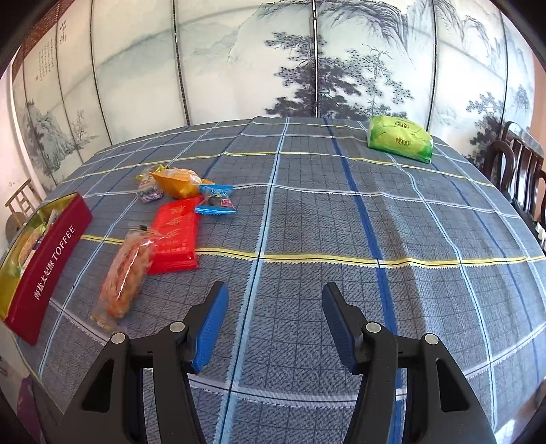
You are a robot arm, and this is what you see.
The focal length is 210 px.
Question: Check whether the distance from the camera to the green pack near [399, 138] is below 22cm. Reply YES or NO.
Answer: NO

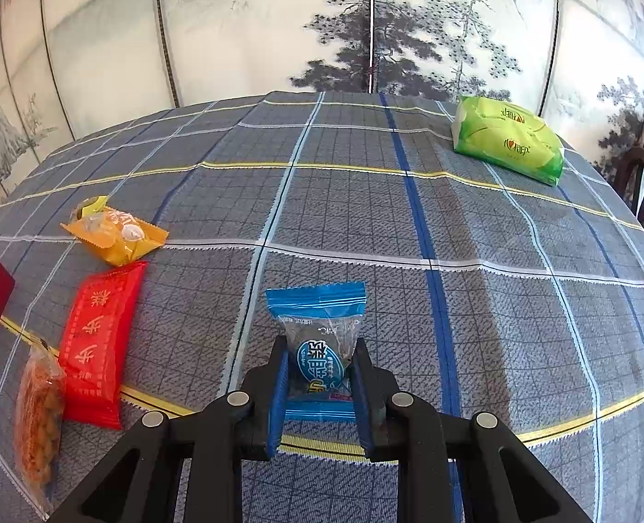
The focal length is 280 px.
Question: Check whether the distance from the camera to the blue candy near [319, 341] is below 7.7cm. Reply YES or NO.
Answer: NO

